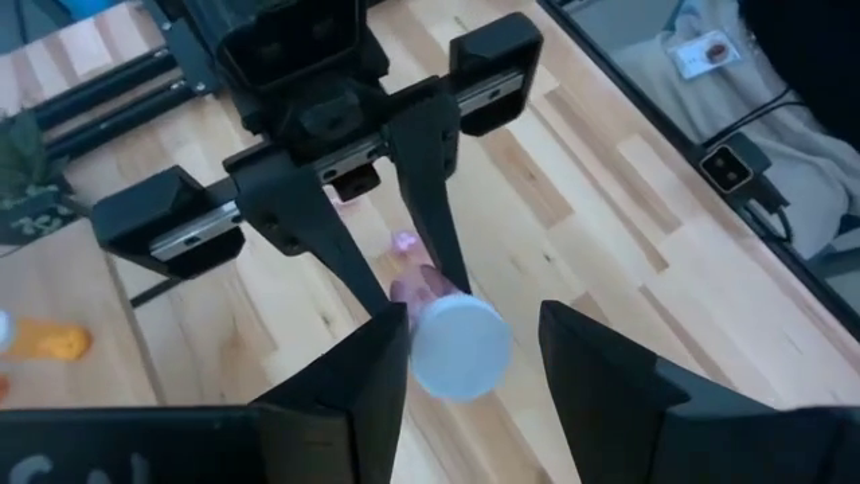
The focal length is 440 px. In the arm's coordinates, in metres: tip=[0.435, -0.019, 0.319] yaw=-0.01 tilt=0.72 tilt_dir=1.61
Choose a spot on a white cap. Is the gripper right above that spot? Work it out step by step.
White cap: pixel (461, 334)
Where the gripper would land: (474, 322)
Error right in the image ≈ -0.003 m
Error up in the image ≈ -0.004 m
Image right, in the arm's axes = (cos(yaw), sin(yaw)) = (cos(-0.01), sin(-0.01)) = (1.000, -0.010)
Image up, in the arm's axes = (-sin(yaw), cos(yaw)) = (0.010, 1.000)
Move = error right * image right + error up * image up = -0.003 * (1.000, -0.010) + (-0.004) * (0.010, 1.000) = (-0.003, -0.004) m
Target = tip + move = (0.435, -0.019) + (-0.003, -0.004) = (0.432, -0.023) m
Distance to move = sqrt((-0.003)^2 + (-0.004)^2) = 0.005 m
Lined up (within 0.02 m)? 0.005 < 0.02, so yes
